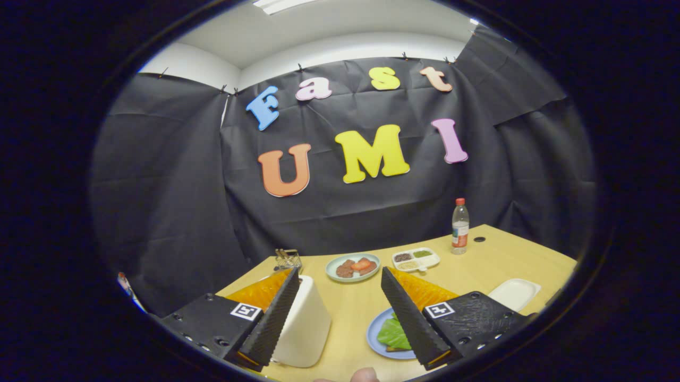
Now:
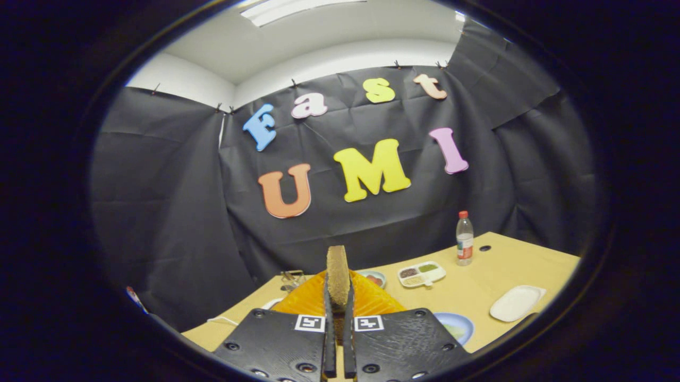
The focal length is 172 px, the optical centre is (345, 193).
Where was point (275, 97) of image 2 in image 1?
[281, 80]
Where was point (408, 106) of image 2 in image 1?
[412, 96]
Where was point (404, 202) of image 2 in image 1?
[402, 187]
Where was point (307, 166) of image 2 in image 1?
[307, 146]
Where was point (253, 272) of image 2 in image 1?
[246, 252]
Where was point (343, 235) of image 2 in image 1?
[339, 216]
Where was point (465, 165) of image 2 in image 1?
[465, 156]
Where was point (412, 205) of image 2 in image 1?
[410, 191]
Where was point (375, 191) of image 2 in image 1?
[374, 174]
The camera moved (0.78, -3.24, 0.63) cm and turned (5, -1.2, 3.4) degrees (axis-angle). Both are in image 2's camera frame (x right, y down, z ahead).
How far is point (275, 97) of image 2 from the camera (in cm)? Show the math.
In image 1: (281, 80)
Lens distortion: too large to triangulate
Depth by eye ~ 98.0 cm
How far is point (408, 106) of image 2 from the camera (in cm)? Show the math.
In image 1: (412, 96)
Lens distortion: too large to triangulate
Depth by eye ~ 87.9 cm
